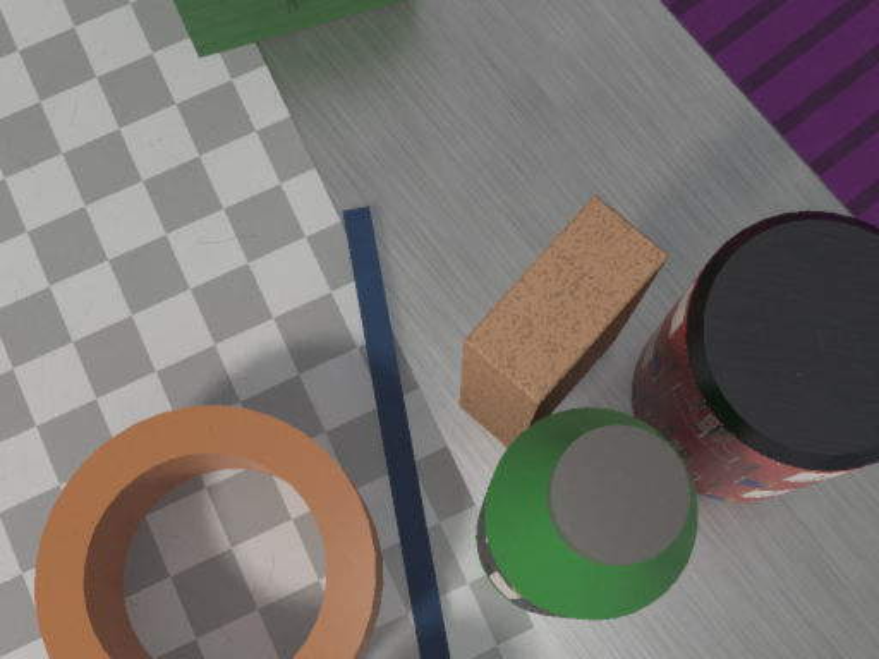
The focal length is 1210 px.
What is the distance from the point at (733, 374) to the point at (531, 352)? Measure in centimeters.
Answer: 5.6
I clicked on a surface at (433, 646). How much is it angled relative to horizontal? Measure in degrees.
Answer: 0
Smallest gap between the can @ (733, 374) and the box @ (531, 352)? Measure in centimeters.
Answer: 1.0
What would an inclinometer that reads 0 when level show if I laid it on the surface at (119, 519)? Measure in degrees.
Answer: 90
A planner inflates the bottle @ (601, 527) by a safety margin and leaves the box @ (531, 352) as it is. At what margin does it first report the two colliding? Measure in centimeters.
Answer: 0.4
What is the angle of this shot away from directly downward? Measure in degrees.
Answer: 13
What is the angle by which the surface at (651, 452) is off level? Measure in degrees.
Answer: 0
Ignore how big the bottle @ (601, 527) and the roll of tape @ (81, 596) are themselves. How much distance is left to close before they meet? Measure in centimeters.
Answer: 3.3
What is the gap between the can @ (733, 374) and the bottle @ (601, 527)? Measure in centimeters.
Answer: 1.8
